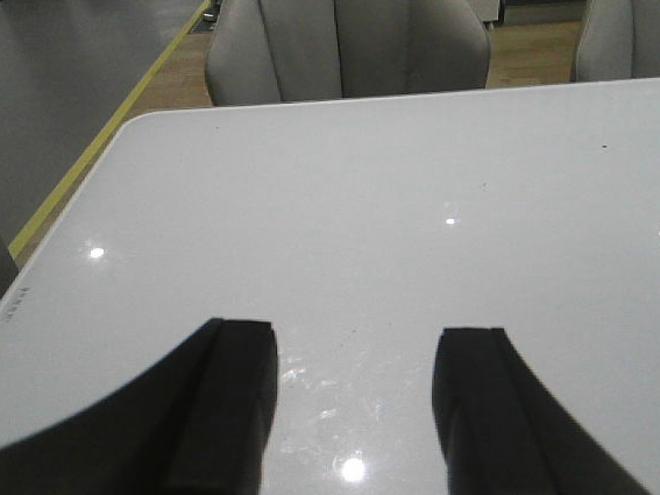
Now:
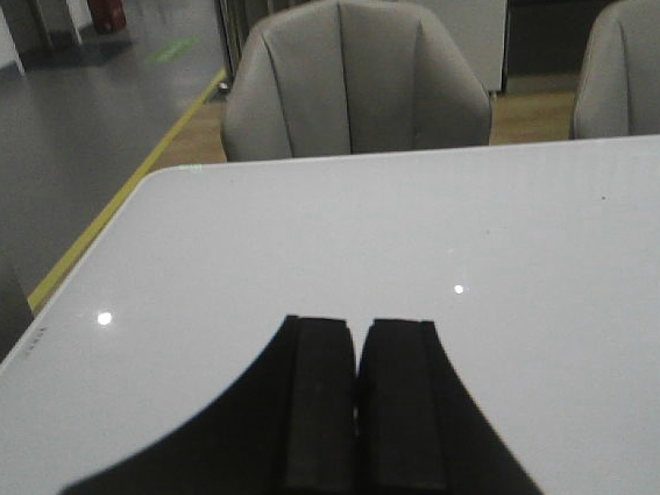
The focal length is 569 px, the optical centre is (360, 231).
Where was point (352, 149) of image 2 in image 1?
[343, 91]
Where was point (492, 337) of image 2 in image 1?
[486, 298]
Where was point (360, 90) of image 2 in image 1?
[351, 26]
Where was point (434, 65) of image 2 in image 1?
[430, 0]
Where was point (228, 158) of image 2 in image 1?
[213, 100]
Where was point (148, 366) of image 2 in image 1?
[134, 329]
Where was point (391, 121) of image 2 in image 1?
[384, 61]
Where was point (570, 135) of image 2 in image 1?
[572, 74]
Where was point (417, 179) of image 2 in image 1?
[410, 127]
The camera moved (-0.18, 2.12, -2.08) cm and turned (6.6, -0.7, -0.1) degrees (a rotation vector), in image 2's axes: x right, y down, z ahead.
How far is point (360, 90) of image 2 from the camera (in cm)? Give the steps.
Same point in image 1: (351, 26)
Lens distortion: small
With the camera's turn undone = (351, 26) rotated by (-6.6, 0.7, 0.1) degrees = (358, 97)
Shift in y = 97 - 90 = 7 px, too small to triangulate
Estimated depth ≈ 111.6 cm
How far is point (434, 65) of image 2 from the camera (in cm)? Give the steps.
Same point in image 1: (430, 0)
Lens distortion: small
With the camera's turn undone = (430, 0) rotated by (-6.6, 0.7, 0.1) degrees = (435, 73)
Shift in y = 73 - 65 = 8 px, too small to triangulate
Estimated depth ≈ 105.4 cm
